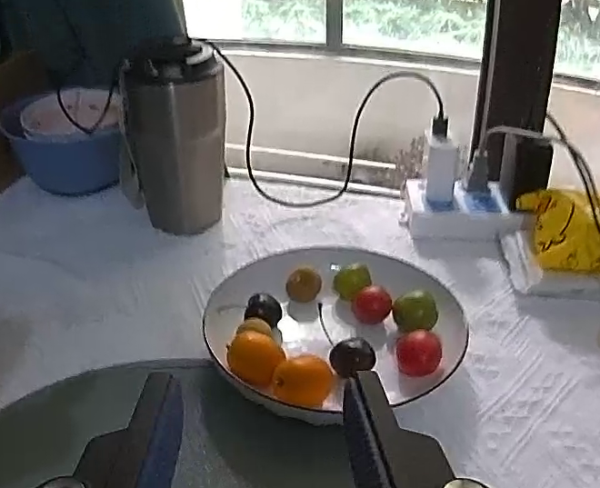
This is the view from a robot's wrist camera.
What depth would a depth sensor at the camera report for the spot at pixel (67, 346)? Measure in cm.
38.1 cm.
Point to a power strip.
(464, 201)
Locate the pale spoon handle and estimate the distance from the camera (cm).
No pale spoon handle in this image.
Could you estimate how far the white plate at (431, 289) is from the camera? Measure in cm.
40.8 cm.
Compute the depth of the steel tumbler in camera coordinates. Measure in cm.
46.2 cm.
